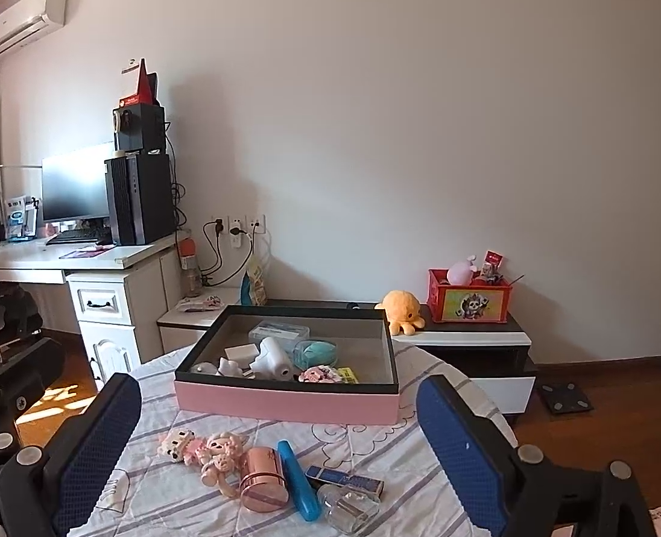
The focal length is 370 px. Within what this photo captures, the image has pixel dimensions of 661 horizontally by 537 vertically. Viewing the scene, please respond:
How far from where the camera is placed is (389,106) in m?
1.461

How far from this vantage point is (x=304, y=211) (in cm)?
159.9

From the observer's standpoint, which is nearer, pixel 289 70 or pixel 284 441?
pixel 284 441

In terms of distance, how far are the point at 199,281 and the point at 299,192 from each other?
614mm

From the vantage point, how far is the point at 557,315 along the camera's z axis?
1.608m

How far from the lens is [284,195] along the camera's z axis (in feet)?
5.209

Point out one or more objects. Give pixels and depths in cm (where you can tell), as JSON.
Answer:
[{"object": "clear glass bottle", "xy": [348, 508]}, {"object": "yellow packet", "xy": [348, 375]}, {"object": "dark blue flat box", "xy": [345, 478], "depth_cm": 32.5}]

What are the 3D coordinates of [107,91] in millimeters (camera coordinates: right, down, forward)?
(-1115, -942, 1512)

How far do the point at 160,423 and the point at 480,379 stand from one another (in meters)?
1.195

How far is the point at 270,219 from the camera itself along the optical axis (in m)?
1.619

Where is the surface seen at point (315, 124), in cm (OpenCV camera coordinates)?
(-5.2, -61.3, 150.4)

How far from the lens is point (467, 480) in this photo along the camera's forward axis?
7.9 cm

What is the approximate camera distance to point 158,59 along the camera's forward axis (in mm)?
1461

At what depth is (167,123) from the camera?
1537 millimetres

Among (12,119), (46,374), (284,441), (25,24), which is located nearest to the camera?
(46,374)

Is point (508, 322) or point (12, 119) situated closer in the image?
point (508, 322)

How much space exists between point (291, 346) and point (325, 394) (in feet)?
0.522

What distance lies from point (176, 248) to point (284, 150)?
0.638 meters
